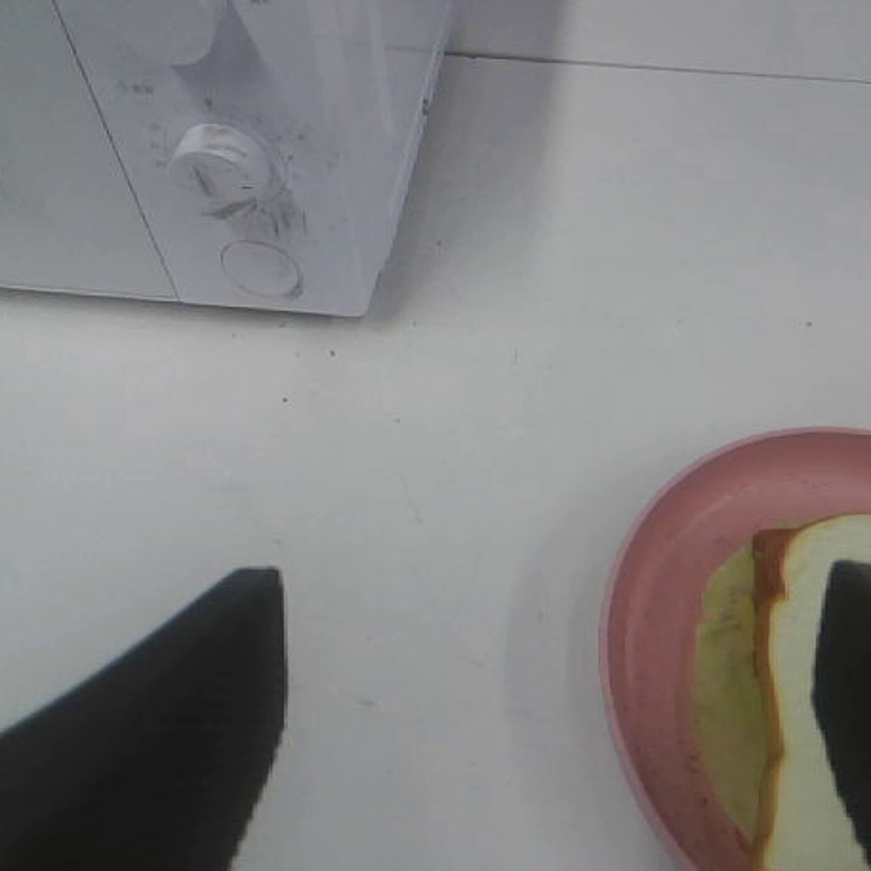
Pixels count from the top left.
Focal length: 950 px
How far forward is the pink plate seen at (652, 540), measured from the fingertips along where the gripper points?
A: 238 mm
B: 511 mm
A: 238 mm
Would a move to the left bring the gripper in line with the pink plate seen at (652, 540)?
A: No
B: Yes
A: No
